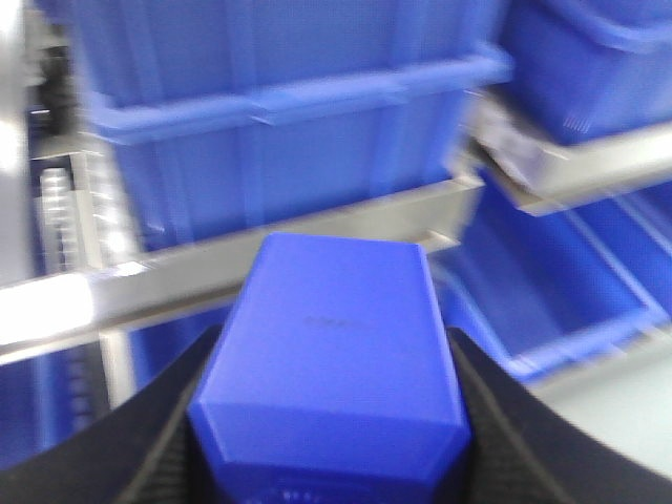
The estimated depth of the point at column 455, row 165 from the camera is 595 millimetres.
The 3D distance between the blue block located at column 337, row 305 and the point at column 646, row 107 comes to 706 millimetres.
The photo places the blue block located at column 337, row 305 at a depth of 107 millimetres.
The photo places the point at column 216, row 384 at a depth of 84 millimetres.
The nearer to the camera, of the point at column 482, row 460 and the point at column 242, row 212, is the point at column 482, row 460.
In this image, the depth of the point at column 646, row 107 is roughly 666 millimetres.
The distance from the camera to the point at column 166, row 475 is 70 millimetres.
The range from the camera to the point at column 285, row 222 is 532 millimetres.
